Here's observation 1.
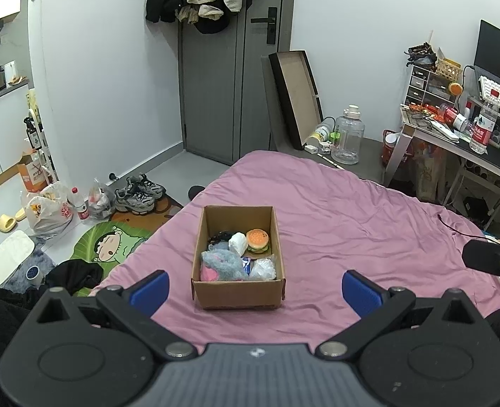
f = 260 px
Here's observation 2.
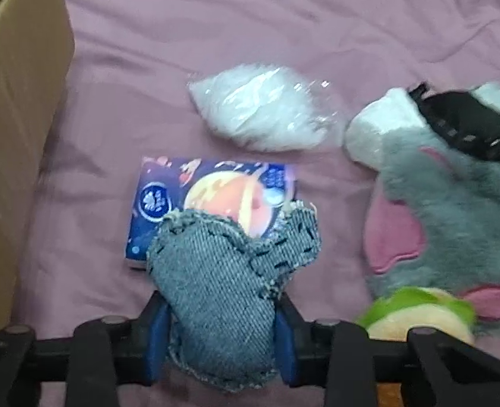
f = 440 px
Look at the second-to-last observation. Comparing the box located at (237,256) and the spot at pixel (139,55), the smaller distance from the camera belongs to the box located at (237,256).
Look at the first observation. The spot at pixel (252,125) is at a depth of 1.521 meters.
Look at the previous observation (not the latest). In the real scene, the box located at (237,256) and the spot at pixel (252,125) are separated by 1.189 meters, point to point.
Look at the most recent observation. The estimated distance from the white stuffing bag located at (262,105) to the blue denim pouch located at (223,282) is 0.107 meters.
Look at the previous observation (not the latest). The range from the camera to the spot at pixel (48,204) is 1.070 meters.
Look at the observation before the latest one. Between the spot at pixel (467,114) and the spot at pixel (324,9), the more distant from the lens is the spot at pixel (324,9).
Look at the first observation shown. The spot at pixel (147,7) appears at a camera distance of 1.090 meters.
